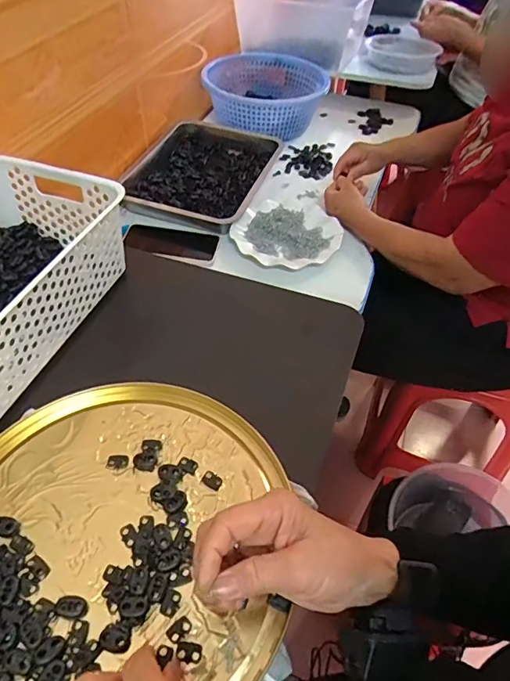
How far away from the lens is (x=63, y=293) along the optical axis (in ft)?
1.646

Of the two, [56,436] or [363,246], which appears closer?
[56,436]

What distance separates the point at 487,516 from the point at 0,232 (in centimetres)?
88.8

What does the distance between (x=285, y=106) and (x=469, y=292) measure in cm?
59.7

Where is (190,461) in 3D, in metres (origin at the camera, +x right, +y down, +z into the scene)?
(-0.060, 0.112, 0.442)

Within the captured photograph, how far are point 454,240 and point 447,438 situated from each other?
872mm

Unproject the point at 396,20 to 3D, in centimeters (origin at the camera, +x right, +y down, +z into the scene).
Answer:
(44.7, -101.1, 151.5)

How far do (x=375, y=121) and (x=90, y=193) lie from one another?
859 mm

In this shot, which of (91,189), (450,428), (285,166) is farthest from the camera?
(450,428)

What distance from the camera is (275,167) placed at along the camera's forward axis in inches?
40.35

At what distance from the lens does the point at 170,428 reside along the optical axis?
0.464 m

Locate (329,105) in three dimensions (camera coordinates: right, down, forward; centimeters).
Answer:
(18.3, -57.5, 117.2)

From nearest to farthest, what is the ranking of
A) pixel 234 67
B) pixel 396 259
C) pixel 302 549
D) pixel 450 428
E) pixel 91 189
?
1. pixel 302 549
2. pixel 91 189
3. pixel 396 259
4. pixel 234 67
5. pixel 450 428

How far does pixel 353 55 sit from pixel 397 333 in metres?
0.867

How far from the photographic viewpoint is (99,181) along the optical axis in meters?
0.557

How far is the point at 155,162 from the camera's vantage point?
0.962m

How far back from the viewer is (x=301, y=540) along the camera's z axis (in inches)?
12.37

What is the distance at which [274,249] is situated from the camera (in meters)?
0.826

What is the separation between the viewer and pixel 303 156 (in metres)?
1.063

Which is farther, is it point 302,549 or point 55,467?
point 55,467

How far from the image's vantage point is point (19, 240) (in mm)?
625

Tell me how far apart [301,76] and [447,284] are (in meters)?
0.764
